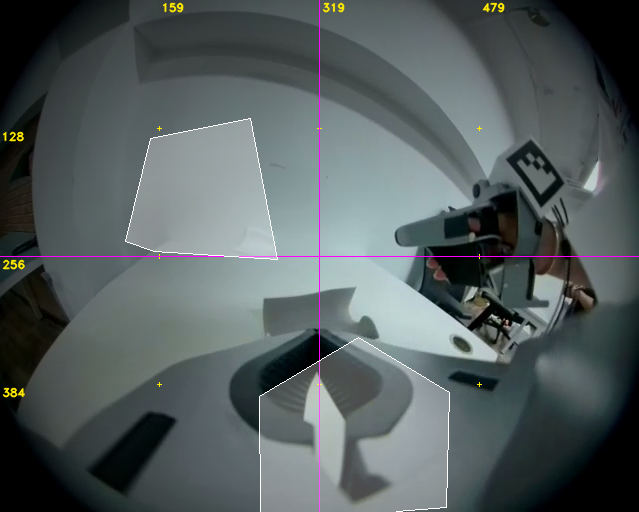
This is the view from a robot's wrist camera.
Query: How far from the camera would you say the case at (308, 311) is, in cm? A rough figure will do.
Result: Roughly 23cm
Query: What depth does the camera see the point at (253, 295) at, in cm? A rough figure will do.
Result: Roughly 28cm
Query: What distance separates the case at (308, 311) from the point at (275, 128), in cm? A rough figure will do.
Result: Roughly 52cm
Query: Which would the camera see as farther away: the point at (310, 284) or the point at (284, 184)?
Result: The point at (284, 184)
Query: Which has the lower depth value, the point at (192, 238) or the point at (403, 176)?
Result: The point at (192, 238)
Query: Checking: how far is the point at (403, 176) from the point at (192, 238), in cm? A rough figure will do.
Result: Roughly 90cm
